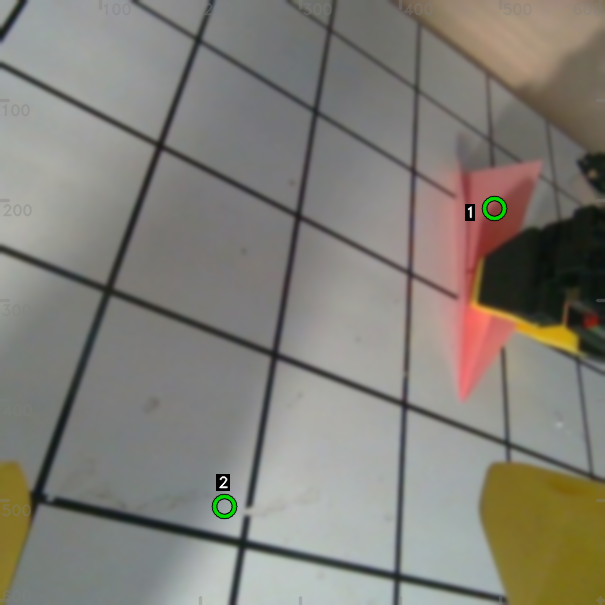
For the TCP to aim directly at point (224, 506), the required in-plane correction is 1 centimeter to the left and 12 centimeters down.
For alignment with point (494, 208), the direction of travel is right.
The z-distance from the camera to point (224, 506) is 24 centimeters.
